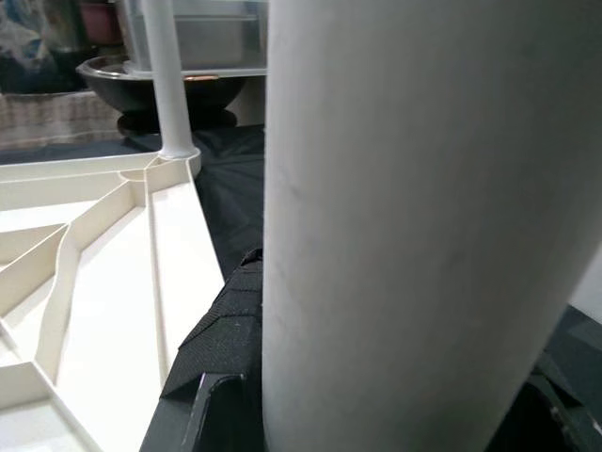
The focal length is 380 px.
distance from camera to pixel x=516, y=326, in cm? approximately 4.9 centimeters
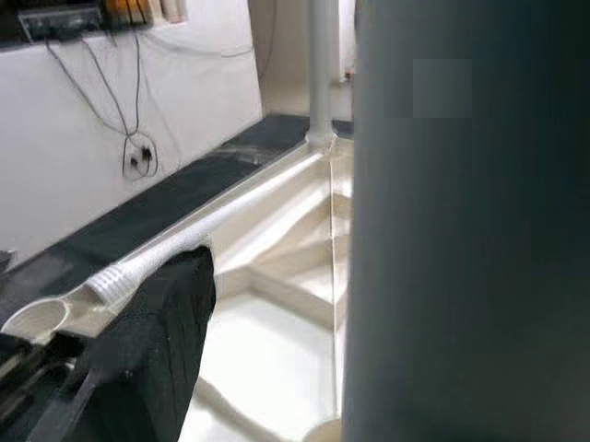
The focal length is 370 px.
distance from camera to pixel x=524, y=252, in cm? approximately 4.0 centimeters
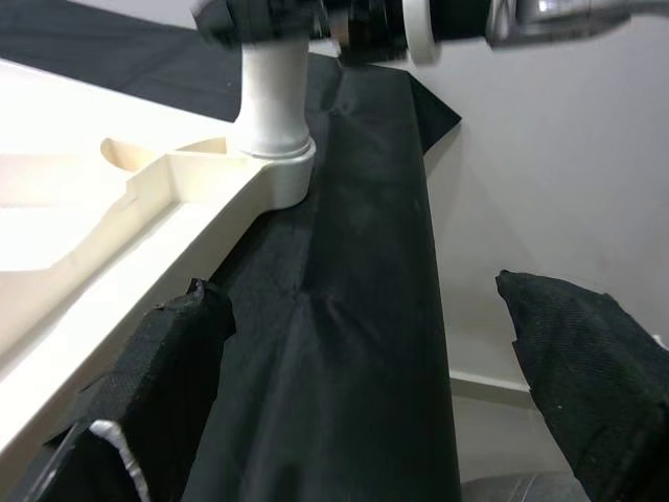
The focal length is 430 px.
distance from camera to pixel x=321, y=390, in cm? approximately 19.2 centimeters
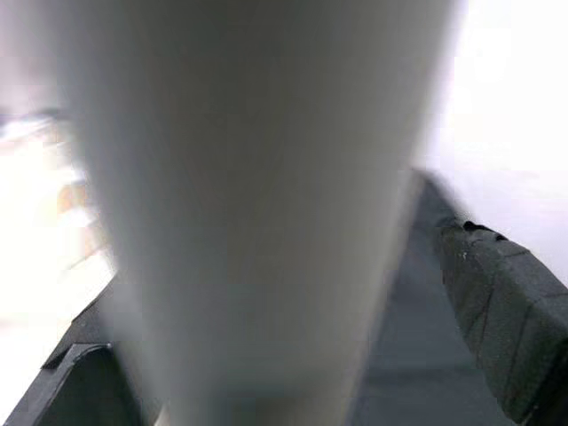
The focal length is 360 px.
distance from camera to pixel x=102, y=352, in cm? approximately 6.3 centimeters
